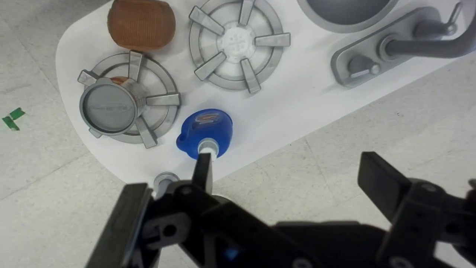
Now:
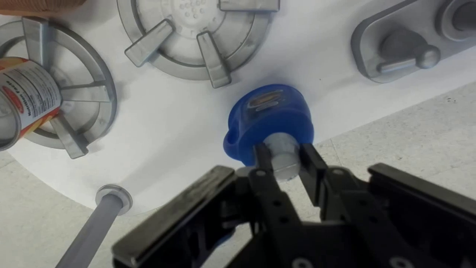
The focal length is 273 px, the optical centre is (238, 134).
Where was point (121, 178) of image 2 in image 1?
[173, 167]
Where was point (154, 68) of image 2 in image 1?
[208, 82]
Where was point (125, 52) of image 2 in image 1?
[195, 71]
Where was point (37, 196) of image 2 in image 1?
[41, 223]
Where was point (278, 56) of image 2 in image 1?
[287, 73]
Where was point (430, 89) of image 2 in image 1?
[379, 91]
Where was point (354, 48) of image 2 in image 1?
[332, 67]
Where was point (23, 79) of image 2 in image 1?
[133, 88]
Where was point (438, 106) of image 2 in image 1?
[391, 119]
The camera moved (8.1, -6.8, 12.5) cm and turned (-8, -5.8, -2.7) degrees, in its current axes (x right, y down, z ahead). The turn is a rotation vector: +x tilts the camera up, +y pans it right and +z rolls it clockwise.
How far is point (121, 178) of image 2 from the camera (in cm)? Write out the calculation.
In image 1: (173, 167)
Lens distortion: small
With the camera's turn undone = (173, 167) rotated by (8, 5.8, 2.7) degrees = (201, 126)
Parallax in x = 201 − 121 = 80 px
Pixels from centre = 201 − 238 = -37 px
Depth = (focal length × move right − pixels from centre × move ahead) ÷ parallax = (273 × 8.1 − (-37) × 12.5) ÷ 80 = (2211.3 − (-462.5)) ÷ 80 = 2673.8 ÷ 80 = 33.4 cm
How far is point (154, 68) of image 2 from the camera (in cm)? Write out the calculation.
In image 1: (208, 82)
Lens distortion: small
With the camera's turn undone = (208, 82) rotated by (8, 5.8, 2.7) degrees = (239, 41)
Parallax in x = 239 − 154 = 85 px
Pixels from centre = 239 − 238 = 1 px
Depth = (focal length × move right − pixels from centre × move ahead) ÷ parallax = (273 × 8.1 − 1 × 12.5) ÷ 85 = (2211.3 − 12.5) ÷ 85 = 2198.8 ÷ 85 = 25.9 cm
